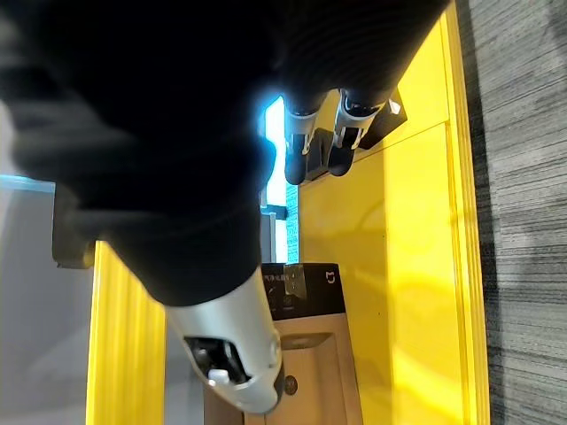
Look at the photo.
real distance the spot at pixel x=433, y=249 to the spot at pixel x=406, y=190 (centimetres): 10.5
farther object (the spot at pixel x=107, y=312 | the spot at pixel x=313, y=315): spot at pixel x=313, y=315
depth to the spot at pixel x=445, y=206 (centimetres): 40.8
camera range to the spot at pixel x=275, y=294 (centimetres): 50.9
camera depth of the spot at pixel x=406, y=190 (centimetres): 45.3
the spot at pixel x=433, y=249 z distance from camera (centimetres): 41.8
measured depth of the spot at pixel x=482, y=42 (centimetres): 50.7
